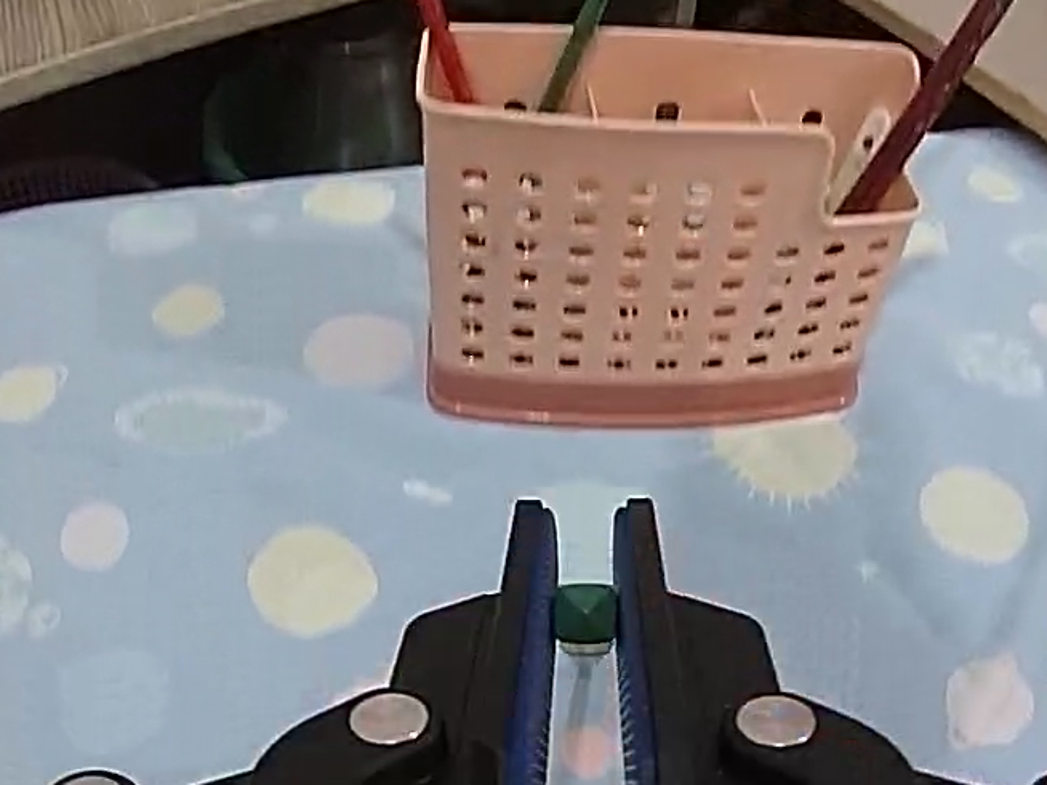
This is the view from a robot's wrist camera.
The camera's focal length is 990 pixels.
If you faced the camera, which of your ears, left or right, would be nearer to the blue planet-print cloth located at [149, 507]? right
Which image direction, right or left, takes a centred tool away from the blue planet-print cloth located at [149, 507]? right
